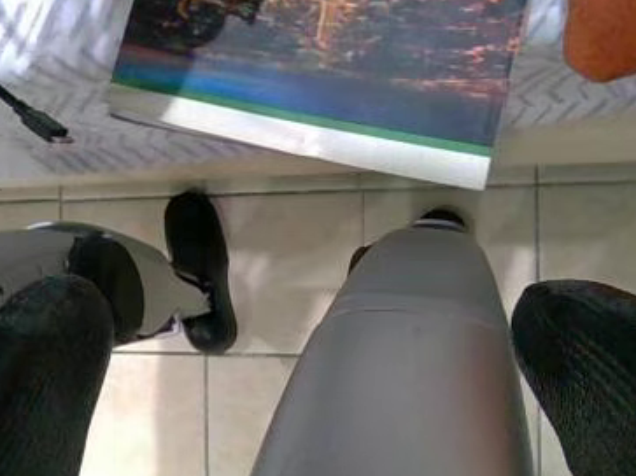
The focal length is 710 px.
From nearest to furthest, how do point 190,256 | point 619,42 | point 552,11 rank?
1. point 619,42
2. point 552,11
3. point 190,256

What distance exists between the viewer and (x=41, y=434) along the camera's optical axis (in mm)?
71

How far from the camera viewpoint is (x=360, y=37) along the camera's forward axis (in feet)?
1.176

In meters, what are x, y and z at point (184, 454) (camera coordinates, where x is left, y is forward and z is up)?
(0.159, 0.825, -0.258)

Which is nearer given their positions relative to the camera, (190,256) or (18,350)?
(18,350)

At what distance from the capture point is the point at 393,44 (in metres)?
0.356

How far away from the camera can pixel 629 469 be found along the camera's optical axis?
0.249 feet

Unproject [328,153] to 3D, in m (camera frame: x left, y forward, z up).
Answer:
(-0.005, 0.366, 0.043)

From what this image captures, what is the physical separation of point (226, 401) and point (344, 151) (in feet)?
1.707

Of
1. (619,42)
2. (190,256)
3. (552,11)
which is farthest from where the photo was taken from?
(190,256)

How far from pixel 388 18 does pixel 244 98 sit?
3.26 inches

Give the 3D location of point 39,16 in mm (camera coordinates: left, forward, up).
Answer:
(156, 393, 124)

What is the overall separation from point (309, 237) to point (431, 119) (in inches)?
17.35

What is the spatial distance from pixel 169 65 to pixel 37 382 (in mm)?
328

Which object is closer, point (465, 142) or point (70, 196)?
point (465, 142)

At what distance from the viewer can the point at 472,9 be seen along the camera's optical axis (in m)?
0.347

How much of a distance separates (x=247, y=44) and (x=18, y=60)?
0.463ft

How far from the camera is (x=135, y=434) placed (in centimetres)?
83.5

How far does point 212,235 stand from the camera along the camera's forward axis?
77.3 cm

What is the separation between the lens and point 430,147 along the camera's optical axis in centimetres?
35.5

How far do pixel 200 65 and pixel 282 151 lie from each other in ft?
0.209

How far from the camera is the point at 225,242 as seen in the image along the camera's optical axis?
2.634ft

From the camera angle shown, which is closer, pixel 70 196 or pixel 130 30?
pixel 130 30
